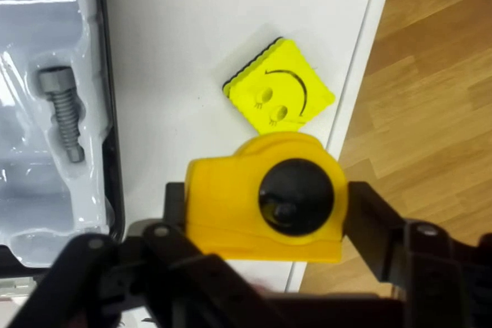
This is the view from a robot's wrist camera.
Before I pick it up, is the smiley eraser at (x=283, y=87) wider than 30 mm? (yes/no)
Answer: Yes
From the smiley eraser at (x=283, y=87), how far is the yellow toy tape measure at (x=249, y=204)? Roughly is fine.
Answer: It comes to 11 cm.
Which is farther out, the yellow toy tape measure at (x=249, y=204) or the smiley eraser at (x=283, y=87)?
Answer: The smiley eraser is further.
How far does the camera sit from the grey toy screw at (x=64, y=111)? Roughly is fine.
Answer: I'd say 22 cm.
